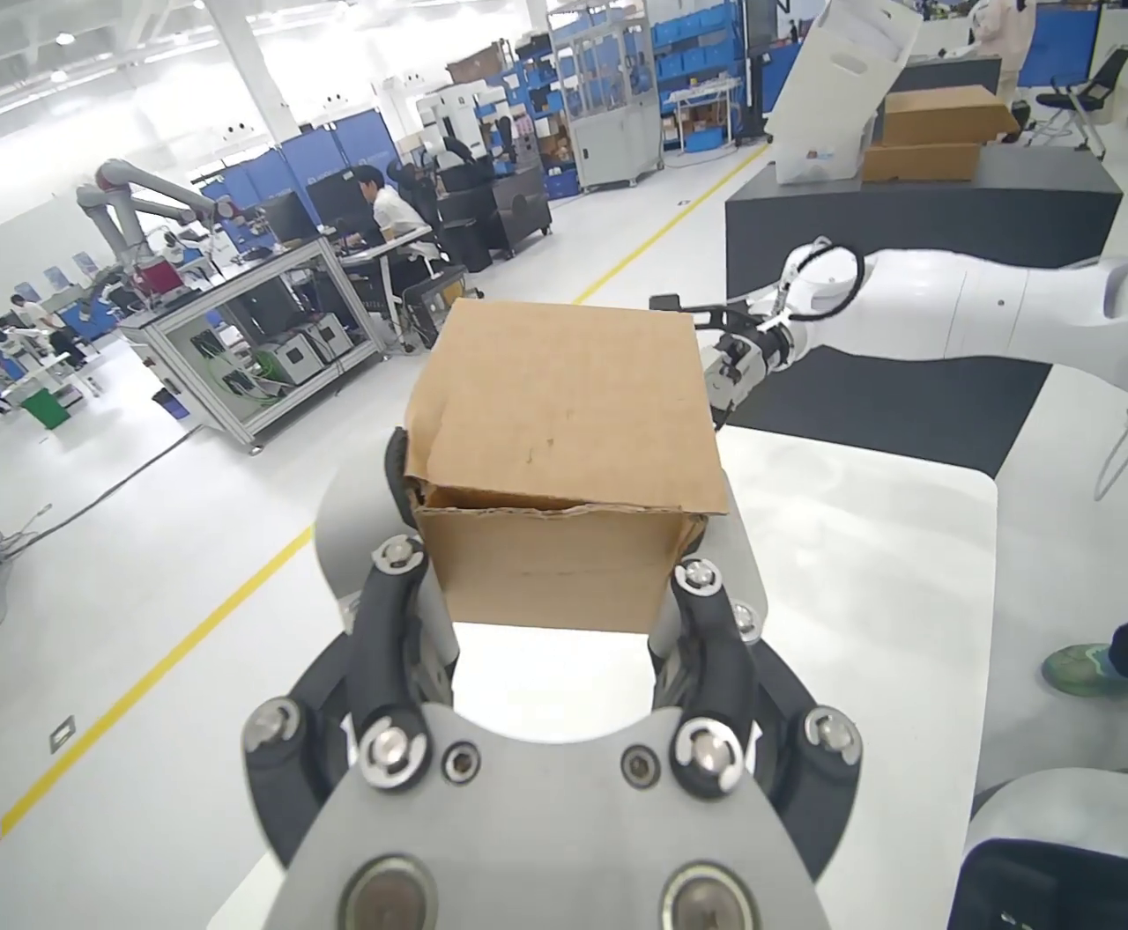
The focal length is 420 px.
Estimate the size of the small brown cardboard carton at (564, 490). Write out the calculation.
Physical span ≈ 10.3 cm
Opposite edges: (556, 627), (575, 306)
Apparent span = √((575 - 556)² + (627 - 306)²) = 322 px
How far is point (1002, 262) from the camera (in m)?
0.765
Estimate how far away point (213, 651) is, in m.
1.592
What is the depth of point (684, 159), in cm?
577.1
